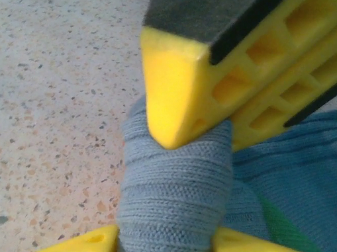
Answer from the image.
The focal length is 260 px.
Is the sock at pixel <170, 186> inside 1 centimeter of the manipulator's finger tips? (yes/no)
No
